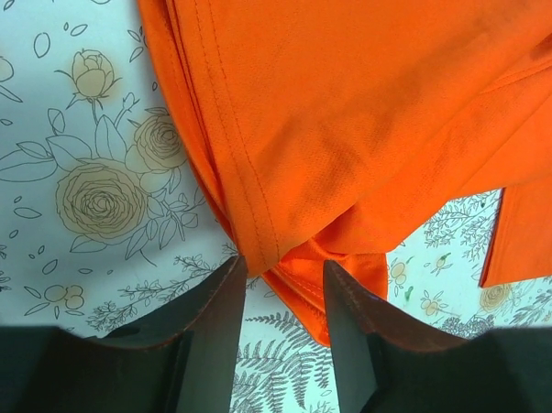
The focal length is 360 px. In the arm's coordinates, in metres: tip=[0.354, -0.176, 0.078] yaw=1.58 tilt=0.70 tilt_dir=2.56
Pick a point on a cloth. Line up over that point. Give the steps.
Cloth: pixel (333, 121)
Spot straight below the gripper: (274, 258)
Error right in the image ≈ 0.041 m
Error up in the image ≈ 0.057 m
Image right, in the arm's axes = (cos(yaw), sin(yaw)) = (cos(1.58), sin(1.58)) = (-0.009, 1.000)
Image up, in the arm's axes = (-sin(yaw), cos(yaw)) = (-1.000, -0.009)
Move = error right × image right + error up × image up = 0.041 × (-0.009, 1.000) + 0.057 × (-1.000, -0.009) = (-0.057, 0.040) m
Target = tip + move = (0.354, -0.176) + (-0.057, 0.040) = (0.297, -0.136) m
Distance to move = √((-0.057)² + 0.040²) = 0.070 m
Lined up already (within 0.02 m)? 0.070 ≥ 0.02, so no
